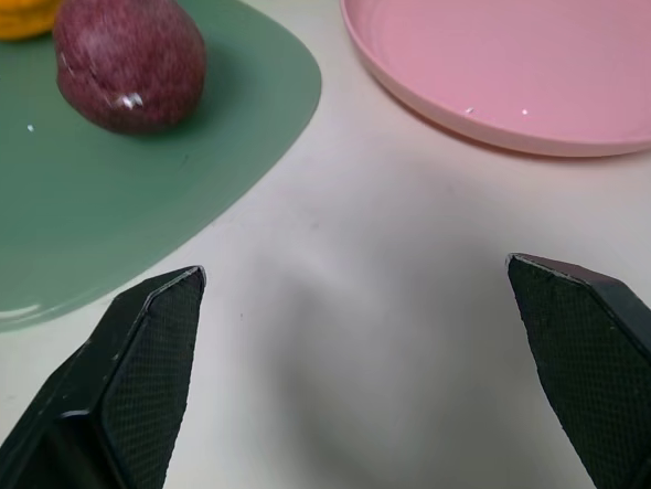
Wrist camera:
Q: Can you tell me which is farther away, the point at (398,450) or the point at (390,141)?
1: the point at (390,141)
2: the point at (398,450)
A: 1
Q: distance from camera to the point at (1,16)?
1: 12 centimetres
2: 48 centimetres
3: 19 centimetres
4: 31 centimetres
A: 3
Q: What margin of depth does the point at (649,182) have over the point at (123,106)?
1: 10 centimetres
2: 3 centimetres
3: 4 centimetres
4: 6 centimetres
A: 2
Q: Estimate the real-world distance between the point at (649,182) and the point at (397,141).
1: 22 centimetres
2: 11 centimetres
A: 2
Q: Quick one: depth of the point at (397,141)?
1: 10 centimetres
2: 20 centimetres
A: 2
